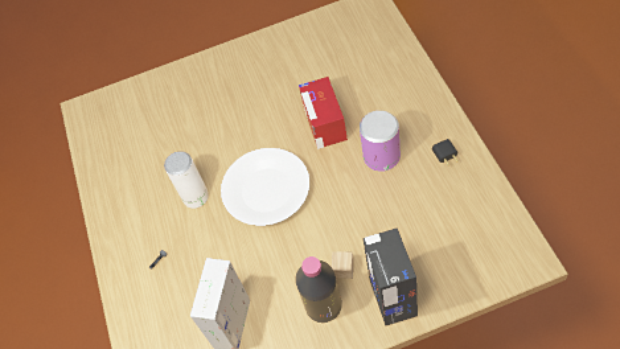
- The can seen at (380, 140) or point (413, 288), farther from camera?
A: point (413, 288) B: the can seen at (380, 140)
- B
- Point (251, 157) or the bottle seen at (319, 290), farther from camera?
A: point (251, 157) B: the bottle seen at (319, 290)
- A
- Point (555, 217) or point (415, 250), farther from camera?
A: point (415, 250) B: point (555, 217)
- B
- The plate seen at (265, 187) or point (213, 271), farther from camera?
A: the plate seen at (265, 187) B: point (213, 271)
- A
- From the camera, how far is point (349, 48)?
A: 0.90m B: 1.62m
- B
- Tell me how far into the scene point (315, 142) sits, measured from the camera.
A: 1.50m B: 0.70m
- A
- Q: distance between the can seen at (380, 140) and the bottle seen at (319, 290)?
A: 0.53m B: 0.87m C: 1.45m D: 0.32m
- D
